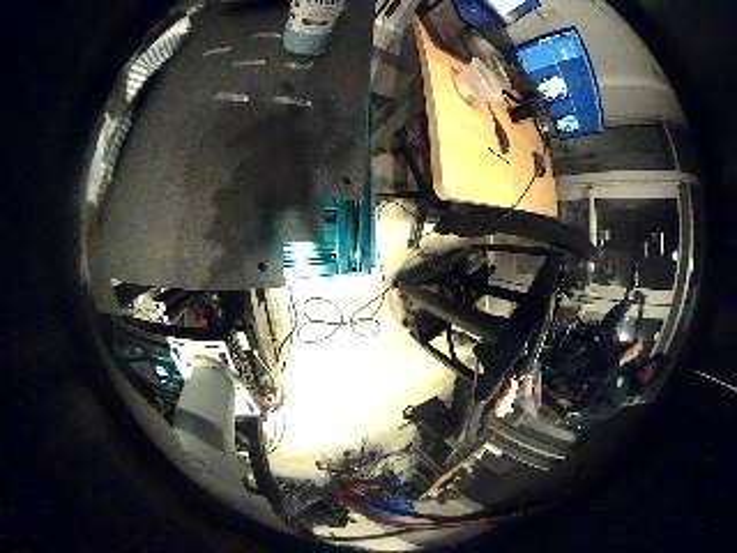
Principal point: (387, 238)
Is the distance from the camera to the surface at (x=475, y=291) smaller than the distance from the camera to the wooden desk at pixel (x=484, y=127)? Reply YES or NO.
NO

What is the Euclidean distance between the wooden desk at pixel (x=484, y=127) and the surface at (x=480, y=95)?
Approximately 0.103m

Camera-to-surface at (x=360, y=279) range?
Approximately 1.039m

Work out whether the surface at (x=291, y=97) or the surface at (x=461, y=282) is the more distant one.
The surface at (x=461, y=282)

